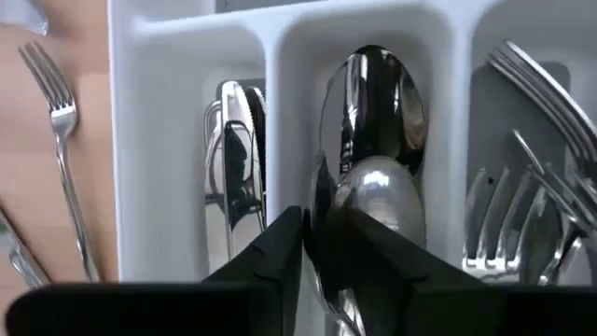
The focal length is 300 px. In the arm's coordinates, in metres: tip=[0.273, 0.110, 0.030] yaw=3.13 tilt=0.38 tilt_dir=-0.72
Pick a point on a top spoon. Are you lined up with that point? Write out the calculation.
Top spoon: pixel (379, 195)
Going straight down, the gripper lands at: (327, 218)
Offset right in the picture ~ 0.018 m
Offset up in the picture ~ 0.010 m
Picture right, in the arm's axes = (cos(yaw), sin(yaw)) = (cos(3.13), sin(3.13)) = (-1.000, 0.012)
Picture up, in the arm's axes = (-sin(yaw), cos(yaw)) = (-0.012, -1.000)
Move = offset right * picture right + offset up * picture up = 0.018 * (-1.000, 0.012) + 0.010 * (-0.012, -1.000) = (-0.018, -0.010) m
Target = tip + move = (0.273, 0.110) + (-0.018, -0.010) = (0.255, 0.100) m
Length of the move = sqrt((-0.018)**2 + (-0.010)**2) = 0.021 m
Lined up (within 0.02 m)? 0.021 >= 0.02, so no
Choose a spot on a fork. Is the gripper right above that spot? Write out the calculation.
Fork: pixel (61, 140)
Going straight down, the gripper lands at: (327, 218)
Offset right in the picture ~ -0.174 m
Offset up in the picture ~ 0.026 m
Picture right, in the arm's axes = (cos(yaw), sin(yaw)) = (cos(3.13), sin(3.13)) = (-1.000, 0.012)
Picture up, in the arm's axes = (-sin(yaw), cos(yaw)) = (-0.012, -1.000)
Move = offset right * picture right + offset up * picture up = -0.174 * (-1.000, 0.012) + 0.026 * (-0.012, -1.000) = (0.174, -0.028) m
Target = tip + move = (0.273, 0.110) + (0.174, -0.028) = (0.447, 0.082) m
Length of the move = sqrt(0.174**2 + (-0.028)**2) = 0.176 m
Lined up (within 0.02 m)? 0.176 >= 0.02, so no
